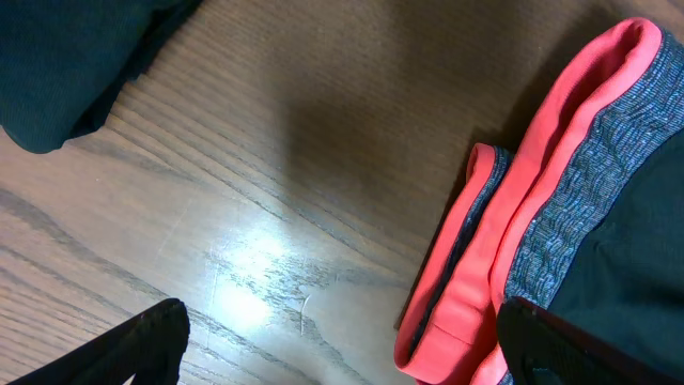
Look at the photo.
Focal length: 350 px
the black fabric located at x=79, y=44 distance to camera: 0.142 meters
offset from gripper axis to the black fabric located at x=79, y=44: Left by 0.109 meters, then up by 0.065 meters
